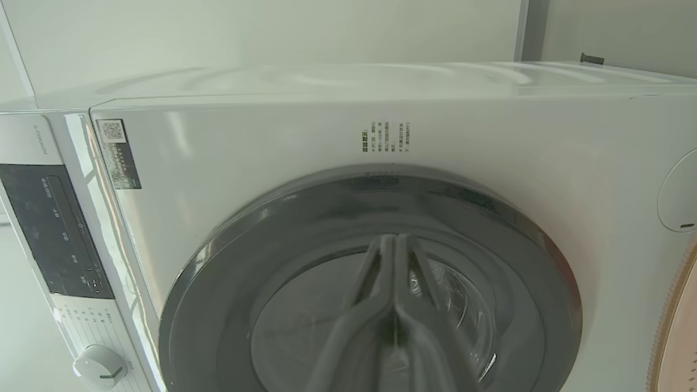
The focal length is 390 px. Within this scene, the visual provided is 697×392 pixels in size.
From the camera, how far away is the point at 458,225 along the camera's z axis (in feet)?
1.29

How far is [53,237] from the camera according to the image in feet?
1.62

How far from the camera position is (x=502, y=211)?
382 millimetres

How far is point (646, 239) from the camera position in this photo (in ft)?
1.38

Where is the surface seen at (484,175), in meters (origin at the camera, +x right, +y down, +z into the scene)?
(0.140, -0.022, 0.398)

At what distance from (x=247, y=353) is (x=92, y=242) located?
21.1 cm

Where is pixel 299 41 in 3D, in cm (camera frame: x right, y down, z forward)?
(-10.6, -34.7, 96.2)

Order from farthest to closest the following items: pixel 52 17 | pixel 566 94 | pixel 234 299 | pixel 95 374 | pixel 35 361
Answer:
pixel 35 361 → pixel 52 17 → pixel 95 374 → pixel 234 299 → pixel 566 94

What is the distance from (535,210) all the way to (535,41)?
727 millimetres

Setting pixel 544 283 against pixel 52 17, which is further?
pixel 52 17

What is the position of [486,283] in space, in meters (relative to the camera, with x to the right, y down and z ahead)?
(0.156, 0.099, 0.428)

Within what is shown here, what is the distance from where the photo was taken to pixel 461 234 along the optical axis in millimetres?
398

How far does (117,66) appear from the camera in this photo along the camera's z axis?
1.00 m

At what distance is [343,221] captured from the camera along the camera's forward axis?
40.1 centimetres

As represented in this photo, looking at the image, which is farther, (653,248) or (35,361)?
(35,361)

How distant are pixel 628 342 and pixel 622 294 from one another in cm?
8.9

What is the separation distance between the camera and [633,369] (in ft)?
1.62

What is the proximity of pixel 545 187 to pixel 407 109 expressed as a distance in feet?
0.56

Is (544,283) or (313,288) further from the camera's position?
(313,288)

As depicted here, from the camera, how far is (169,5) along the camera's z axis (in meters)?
0.95

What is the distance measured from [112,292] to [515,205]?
1.570 ft

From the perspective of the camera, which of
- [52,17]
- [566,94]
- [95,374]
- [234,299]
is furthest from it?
[52,17]

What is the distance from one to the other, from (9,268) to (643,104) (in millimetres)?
1552
